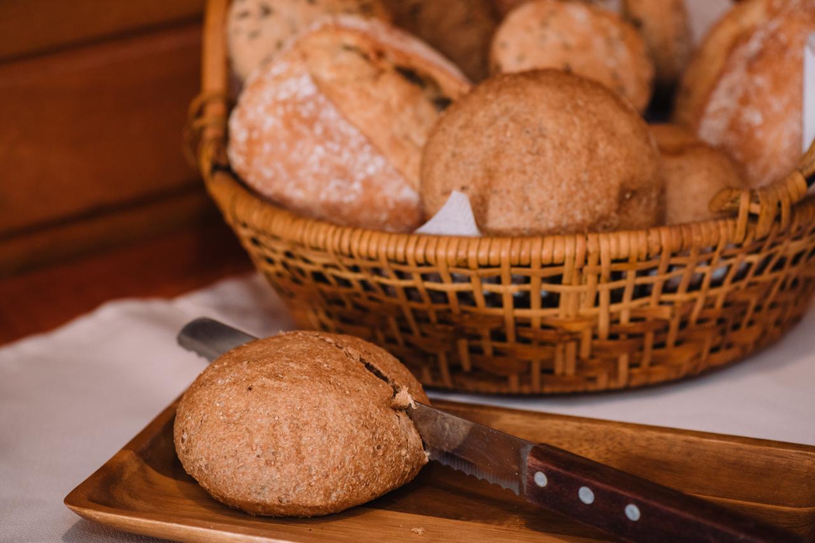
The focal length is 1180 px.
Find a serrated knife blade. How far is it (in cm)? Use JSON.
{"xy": [471, 446], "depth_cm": 48.1}
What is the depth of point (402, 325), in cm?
59.1
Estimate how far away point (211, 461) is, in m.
0.48
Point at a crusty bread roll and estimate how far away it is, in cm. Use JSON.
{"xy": [300, 425], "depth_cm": 47.4}
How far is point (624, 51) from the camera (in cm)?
70.2
